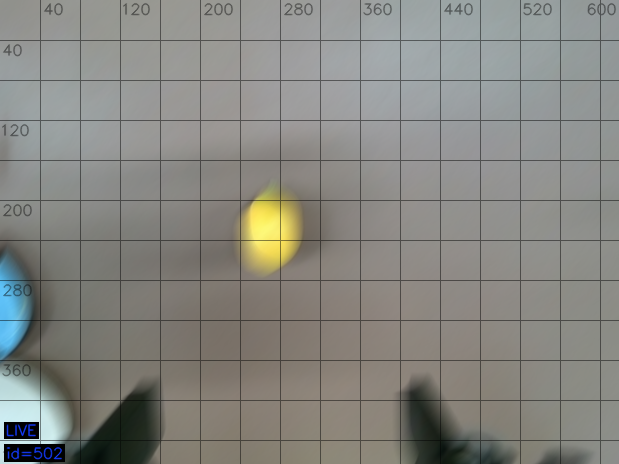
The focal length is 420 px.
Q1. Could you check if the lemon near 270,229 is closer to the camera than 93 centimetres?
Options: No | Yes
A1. Yes

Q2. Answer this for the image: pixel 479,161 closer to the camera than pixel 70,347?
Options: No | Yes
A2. Yes

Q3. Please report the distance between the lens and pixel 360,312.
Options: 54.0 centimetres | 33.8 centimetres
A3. 54.0 centimetres

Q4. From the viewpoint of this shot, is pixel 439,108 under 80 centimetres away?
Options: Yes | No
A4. Yes

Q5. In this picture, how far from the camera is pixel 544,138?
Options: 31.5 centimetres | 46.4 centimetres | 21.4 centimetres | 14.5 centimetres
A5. 46.4 centimetres

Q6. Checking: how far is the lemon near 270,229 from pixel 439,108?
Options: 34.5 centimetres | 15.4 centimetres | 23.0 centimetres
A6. 23.0 centimetres

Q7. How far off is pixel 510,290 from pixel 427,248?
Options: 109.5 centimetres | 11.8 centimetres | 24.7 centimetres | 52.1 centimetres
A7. 11.8 centimetres

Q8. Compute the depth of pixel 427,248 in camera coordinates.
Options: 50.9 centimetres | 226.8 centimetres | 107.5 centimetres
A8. 50.9 centimetres

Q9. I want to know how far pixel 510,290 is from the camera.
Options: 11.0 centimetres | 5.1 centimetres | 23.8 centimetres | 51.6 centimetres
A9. 51.6 centimetres

